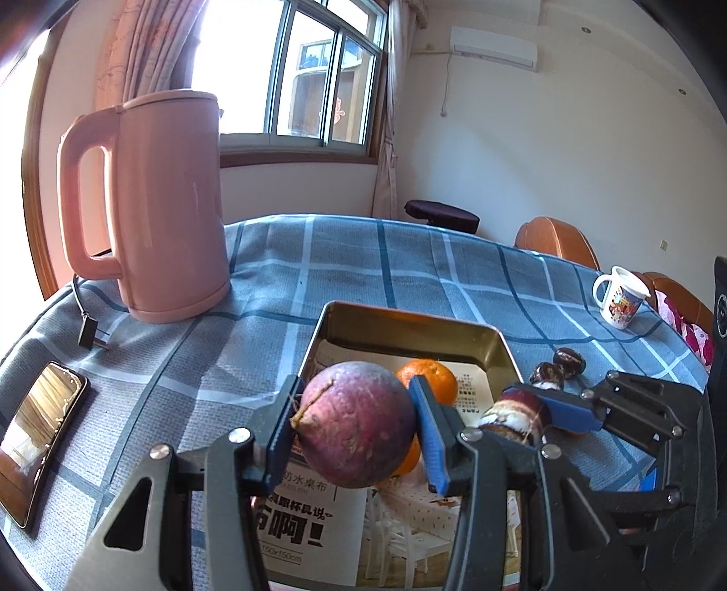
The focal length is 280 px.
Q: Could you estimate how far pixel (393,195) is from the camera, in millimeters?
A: 2265 mm
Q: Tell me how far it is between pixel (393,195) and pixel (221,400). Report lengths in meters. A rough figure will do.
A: 2.39 m
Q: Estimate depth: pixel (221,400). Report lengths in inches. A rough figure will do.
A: 7 in
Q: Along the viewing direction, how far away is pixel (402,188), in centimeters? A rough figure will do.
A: 243 cm
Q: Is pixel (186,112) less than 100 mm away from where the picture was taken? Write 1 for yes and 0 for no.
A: 0
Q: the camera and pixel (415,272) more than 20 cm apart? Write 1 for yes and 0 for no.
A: 1
